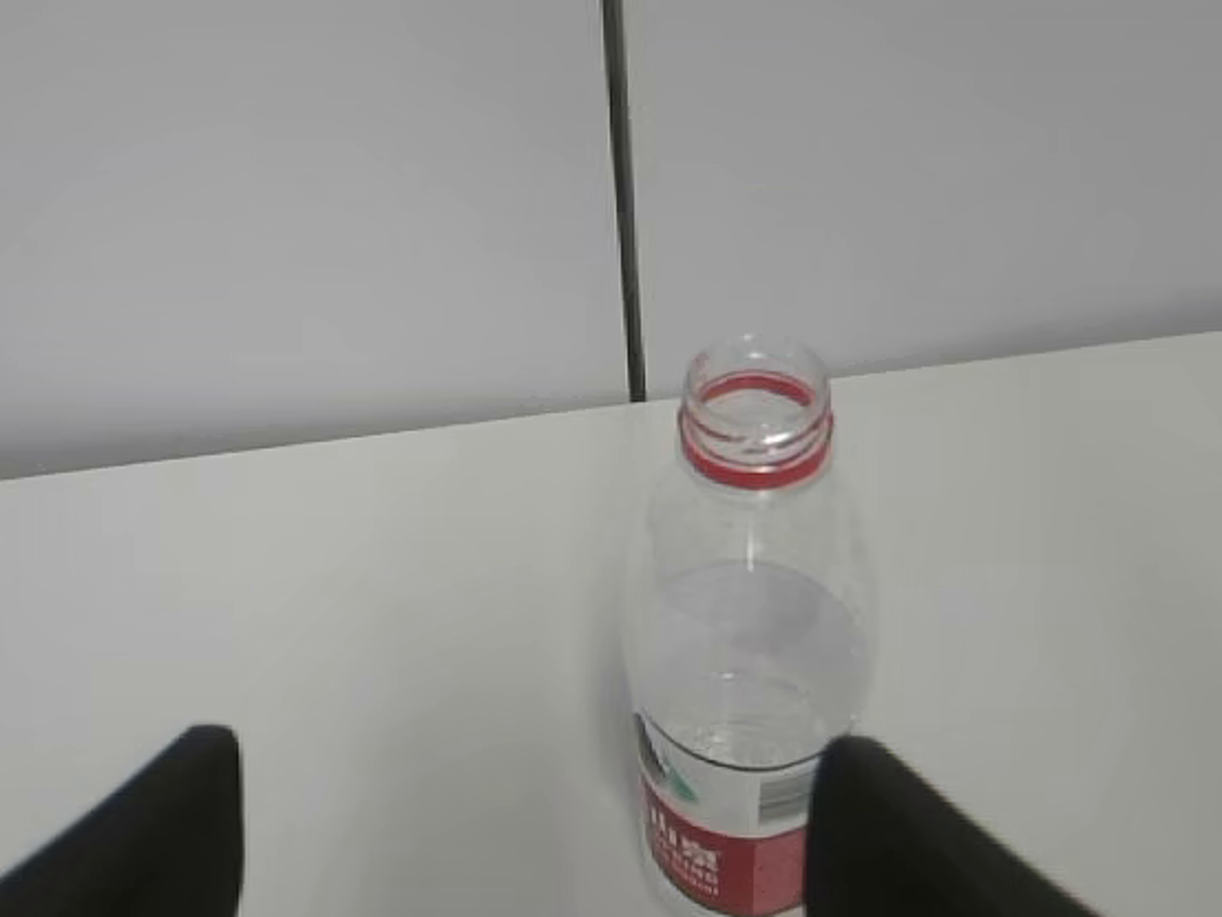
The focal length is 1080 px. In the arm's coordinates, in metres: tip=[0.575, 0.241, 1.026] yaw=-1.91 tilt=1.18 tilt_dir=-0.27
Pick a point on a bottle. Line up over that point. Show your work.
Bottle: at (750, 663)
Going straight down, the gripper lands: below the image
Gap right in the image: about 0.035 m
Gap up in the image: about 0.090 m
Image right, in the arm's axes = (cos(yaw), sin(yaw)) = (cos(-1.91), sin(-1.91)) = (-0.333, -0.943)
Image up, in the arm's axes = (-sin(yaw), cos(yaw)) = (0.943, -0.333)
Move = gap right * image right + gap up * image up = 0.035 * (-0.333, -0.943) + 0.090 * (0.943, -0.333) = (0.073, -0.063) m
Target = tip + move = (0.575, 0.241) + (0.073, -0.063) = (0.648, 0.178) m
Length of the move = sqrt(0.073^2 + (-0.063)^2) = 0.096 m
Lined up before moving (within 0.02 m)? 0.096 >= 0.02, so no
